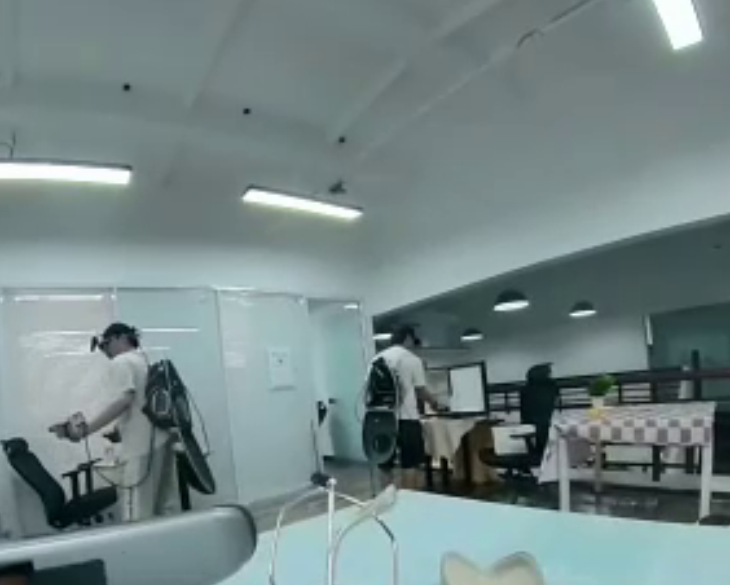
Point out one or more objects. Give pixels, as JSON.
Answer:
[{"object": "thin-framed glasses", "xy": [330, 524]}]

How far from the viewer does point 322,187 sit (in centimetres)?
482.9

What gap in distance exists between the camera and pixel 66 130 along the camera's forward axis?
2869 millimetres

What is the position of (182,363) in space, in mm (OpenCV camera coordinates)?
(-1848, 658, 3662)

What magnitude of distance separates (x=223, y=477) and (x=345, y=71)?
397.7 cm

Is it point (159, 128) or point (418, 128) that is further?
point (418, 128)

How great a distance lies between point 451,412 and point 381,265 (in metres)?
2.586

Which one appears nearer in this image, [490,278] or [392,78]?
[392,78]

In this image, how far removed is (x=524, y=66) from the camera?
3.234 metres

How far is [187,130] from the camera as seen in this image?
319.6 cm

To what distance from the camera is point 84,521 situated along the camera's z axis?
7.335 ft

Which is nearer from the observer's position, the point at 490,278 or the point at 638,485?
the point at 638,485

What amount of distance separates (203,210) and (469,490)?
13.137 ft

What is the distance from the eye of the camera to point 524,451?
271.2 centimetres

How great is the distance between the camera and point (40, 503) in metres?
2.394

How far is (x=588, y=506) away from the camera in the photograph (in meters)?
2.476

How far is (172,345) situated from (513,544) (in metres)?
3.773

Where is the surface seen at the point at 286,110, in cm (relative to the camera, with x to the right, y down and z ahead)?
(-68.8, -170.1, 358.2)
